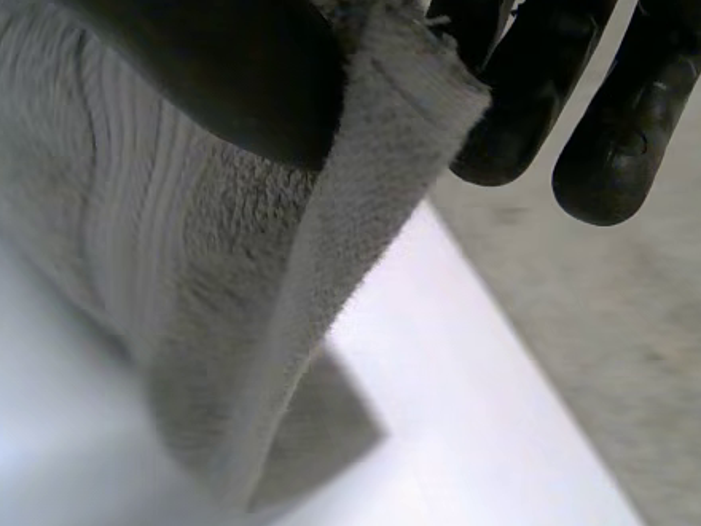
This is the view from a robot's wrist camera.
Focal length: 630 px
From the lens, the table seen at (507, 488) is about 49 cm away.
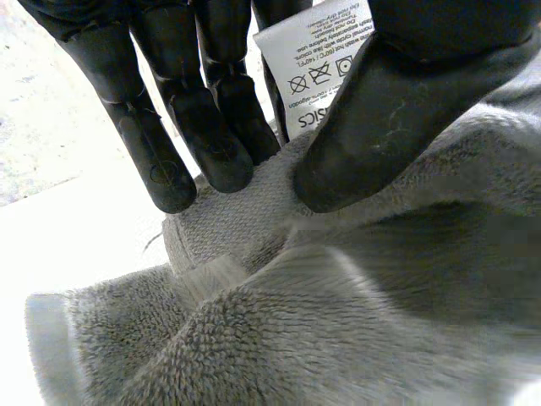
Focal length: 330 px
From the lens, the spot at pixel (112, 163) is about 51 cm away.
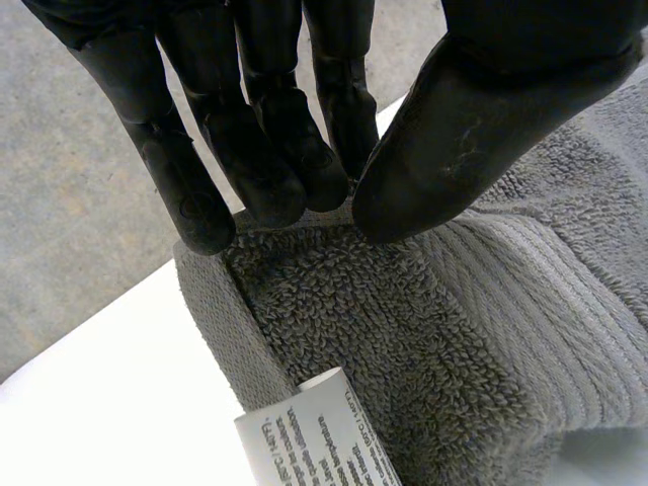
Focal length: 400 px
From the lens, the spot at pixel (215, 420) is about 33 cm away.
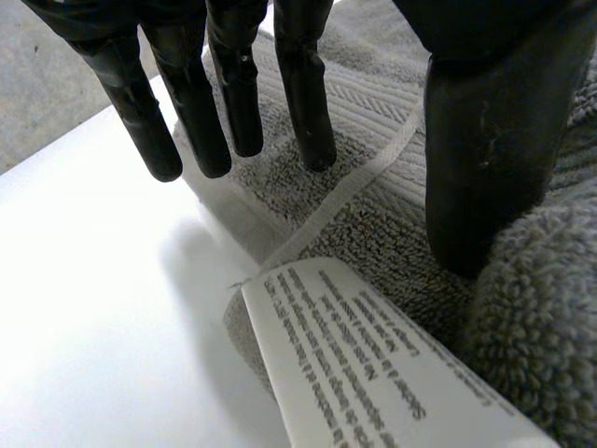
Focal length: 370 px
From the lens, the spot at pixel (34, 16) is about 45 cm away.
